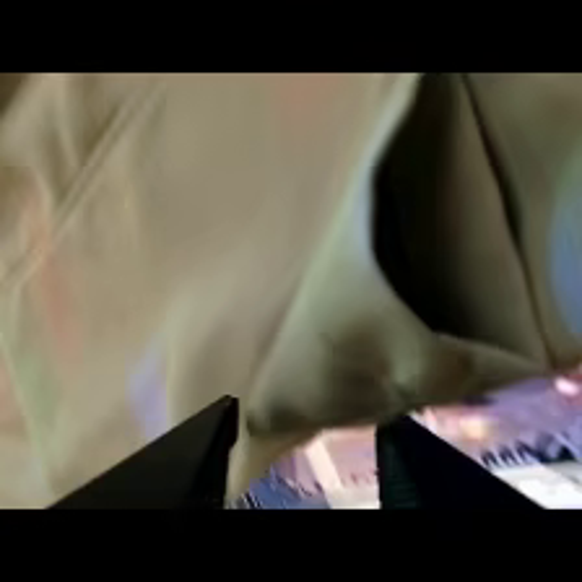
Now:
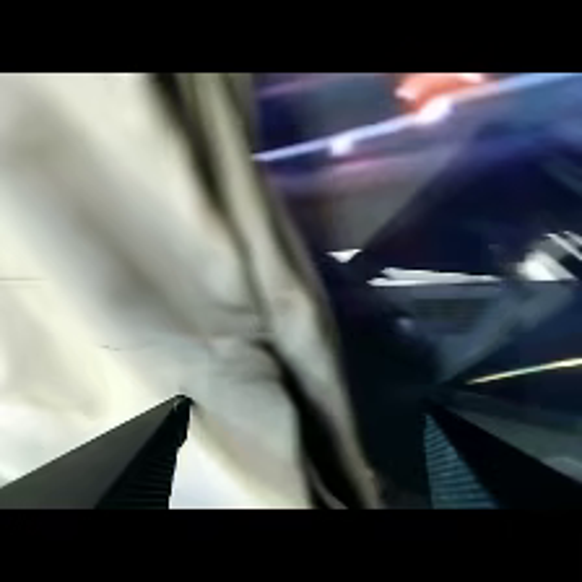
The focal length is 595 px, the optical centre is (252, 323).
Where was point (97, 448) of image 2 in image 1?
on the gripper
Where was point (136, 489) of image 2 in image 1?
on the gripper
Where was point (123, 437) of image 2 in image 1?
on the gripper
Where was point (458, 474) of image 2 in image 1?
on the gripper
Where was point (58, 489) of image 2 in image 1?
on the gripper
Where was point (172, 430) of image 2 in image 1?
on the gripper
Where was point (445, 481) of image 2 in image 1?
on the gripper
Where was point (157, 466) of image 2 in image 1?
on the gripper
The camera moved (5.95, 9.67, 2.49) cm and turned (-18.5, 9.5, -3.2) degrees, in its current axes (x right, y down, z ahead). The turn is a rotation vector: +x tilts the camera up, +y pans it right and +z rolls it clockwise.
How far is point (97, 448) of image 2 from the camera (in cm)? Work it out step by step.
Match in image 1: it moves with the camera, so can't triangulate
Estimated depth ≈ 12.7 cm
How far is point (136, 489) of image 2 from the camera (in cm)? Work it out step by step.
Match in image 1: it moves with the camera, so can't triangulate
Estimated depth ≈ 13.1 cm
